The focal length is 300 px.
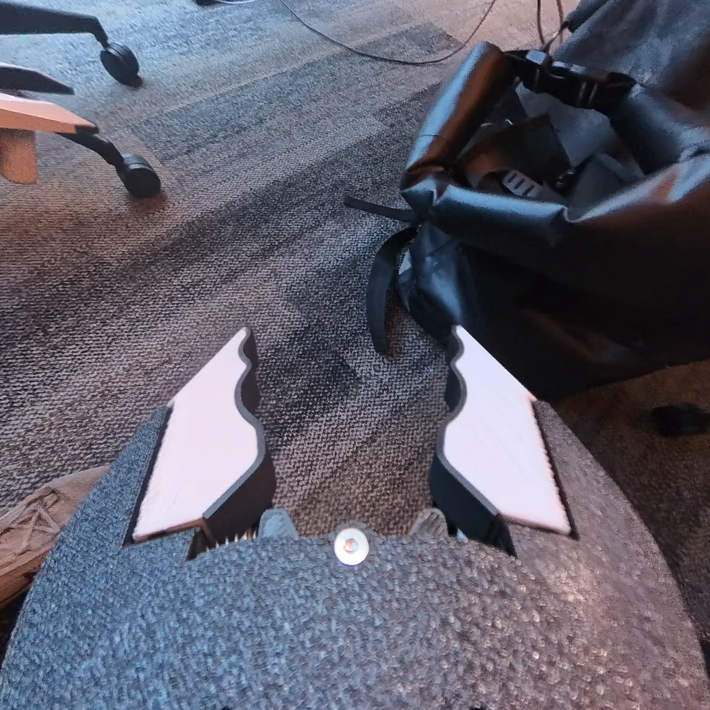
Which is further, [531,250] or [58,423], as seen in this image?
[58,423]

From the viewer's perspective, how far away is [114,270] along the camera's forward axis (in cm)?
51.1

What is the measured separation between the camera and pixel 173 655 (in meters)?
0.040

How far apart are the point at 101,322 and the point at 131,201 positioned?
261 millimetres

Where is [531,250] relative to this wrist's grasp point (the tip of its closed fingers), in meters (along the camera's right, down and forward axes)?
(0.122, -0.057, 0.053)

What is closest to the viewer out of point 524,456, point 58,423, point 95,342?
point 524,456

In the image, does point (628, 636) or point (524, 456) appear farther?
point (524, 456)

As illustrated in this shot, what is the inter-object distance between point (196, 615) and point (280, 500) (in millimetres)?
406

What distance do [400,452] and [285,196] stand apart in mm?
547

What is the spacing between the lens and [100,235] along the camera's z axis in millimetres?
534

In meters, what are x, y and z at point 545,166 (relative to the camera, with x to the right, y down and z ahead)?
(0.188, -0.186, 0.294)

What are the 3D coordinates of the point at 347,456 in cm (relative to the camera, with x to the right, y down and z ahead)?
(-1.2, 15.0, 43.8)

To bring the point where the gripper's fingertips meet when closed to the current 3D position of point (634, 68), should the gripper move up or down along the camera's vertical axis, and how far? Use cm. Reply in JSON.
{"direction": "up", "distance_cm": 29.1}

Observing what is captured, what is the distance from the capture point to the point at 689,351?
24.1cm

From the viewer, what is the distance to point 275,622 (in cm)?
4.3

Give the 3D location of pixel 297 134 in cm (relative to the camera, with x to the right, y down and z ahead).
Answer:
(-13.5, -51.4, 69.2)

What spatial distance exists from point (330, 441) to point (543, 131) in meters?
0.443

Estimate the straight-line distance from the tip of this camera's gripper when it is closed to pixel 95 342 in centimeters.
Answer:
50.6

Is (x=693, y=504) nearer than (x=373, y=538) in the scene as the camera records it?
No

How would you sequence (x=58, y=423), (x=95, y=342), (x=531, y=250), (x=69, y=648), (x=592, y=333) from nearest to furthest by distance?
(x=69, y=648) → (x=531, y=250) → (x=592, y=333) → (x=58, y=423) → (x=95, y=342)

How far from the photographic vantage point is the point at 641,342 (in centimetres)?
25.5

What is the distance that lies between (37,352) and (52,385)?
63mm

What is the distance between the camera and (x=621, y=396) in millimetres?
522

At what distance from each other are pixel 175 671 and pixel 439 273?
17.13 inches

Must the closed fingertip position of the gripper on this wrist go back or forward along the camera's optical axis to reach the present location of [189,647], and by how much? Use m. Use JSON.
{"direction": "back", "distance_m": 0.112}

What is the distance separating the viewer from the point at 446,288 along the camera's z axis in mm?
410

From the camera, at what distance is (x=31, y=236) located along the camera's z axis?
0.518m
